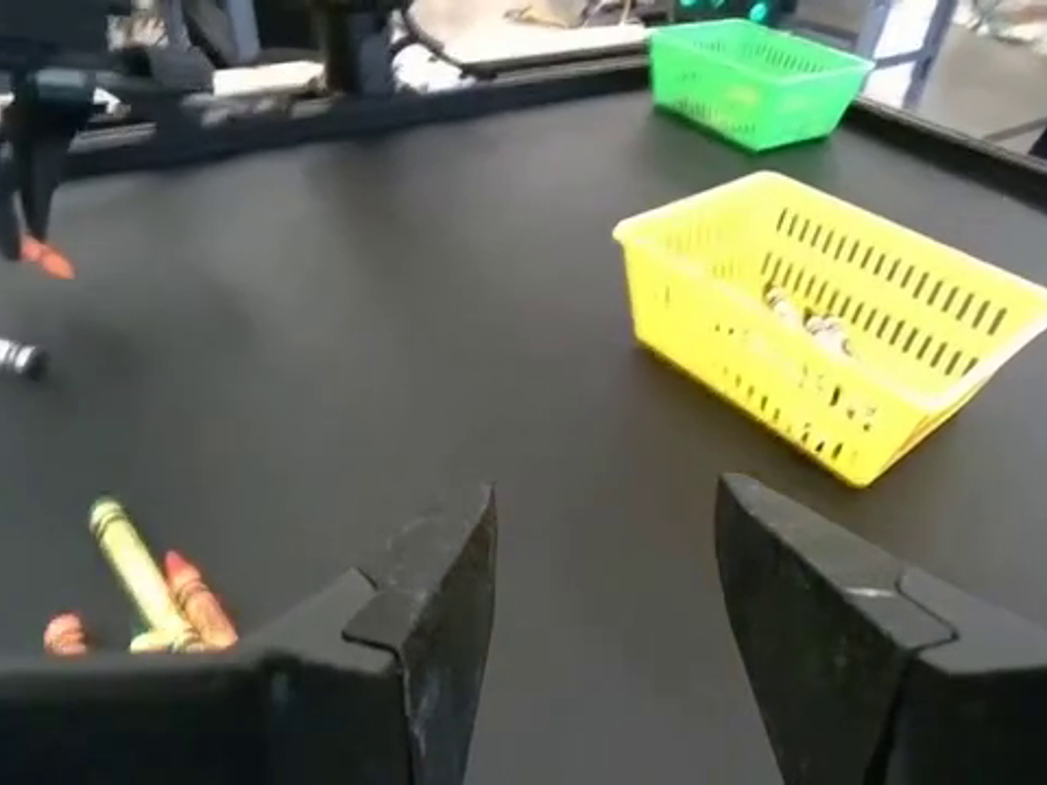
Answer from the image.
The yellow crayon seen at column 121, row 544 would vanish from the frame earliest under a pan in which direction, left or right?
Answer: Right.
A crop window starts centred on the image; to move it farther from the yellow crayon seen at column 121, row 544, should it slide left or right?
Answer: Right.
